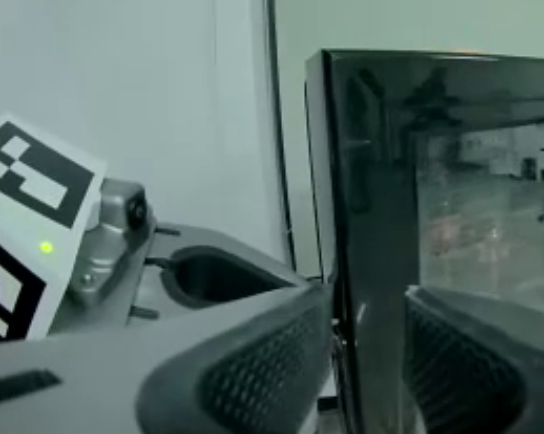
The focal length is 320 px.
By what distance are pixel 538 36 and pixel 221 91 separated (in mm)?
1090

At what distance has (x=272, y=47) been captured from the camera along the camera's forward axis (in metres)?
0.854

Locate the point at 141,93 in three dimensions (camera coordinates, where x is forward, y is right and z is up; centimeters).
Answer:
(85.1, -37.6, 32.3)

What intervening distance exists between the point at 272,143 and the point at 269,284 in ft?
2.643

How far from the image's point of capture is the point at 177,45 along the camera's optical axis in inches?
30.84

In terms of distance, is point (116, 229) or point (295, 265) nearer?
point (116, 229)

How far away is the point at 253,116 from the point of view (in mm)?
798

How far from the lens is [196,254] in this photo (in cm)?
19.7

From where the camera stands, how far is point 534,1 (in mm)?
676

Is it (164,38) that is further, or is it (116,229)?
(164,38)

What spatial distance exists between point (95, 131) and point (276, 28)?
625mm

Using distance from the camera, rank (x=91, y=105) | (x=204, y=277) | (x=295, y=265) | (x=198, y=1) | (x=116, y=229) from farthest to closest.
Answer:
(x=295, y=265) > (x=91, y=105) > (x=198, y=1) > (x=204, y=277) > (x=116, y=229)

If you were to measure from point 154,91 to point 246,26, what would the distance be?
0.316 meters

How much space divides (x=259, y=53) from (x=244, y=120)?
189mm

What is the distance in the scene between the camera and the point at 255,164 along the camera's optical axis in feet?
2.843

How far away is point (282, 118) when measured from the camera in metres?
0.958

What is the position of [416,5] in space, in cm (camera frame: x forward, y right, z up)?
(76.8, 43.0, 65.3)

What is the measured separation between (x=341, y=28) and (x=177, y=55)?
1.606ft

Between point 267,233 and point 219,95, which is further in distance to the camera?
point 267,233

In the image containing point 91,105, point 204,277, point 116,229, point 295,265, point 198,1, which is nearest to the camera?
point 116,229

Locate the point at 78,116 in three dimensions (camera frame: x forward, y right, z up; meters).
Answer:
(0.915, -0.598, 0.269)

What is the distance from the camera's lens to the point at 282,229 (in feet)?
3.551

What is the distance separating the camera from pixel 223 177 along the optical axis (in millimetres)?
902
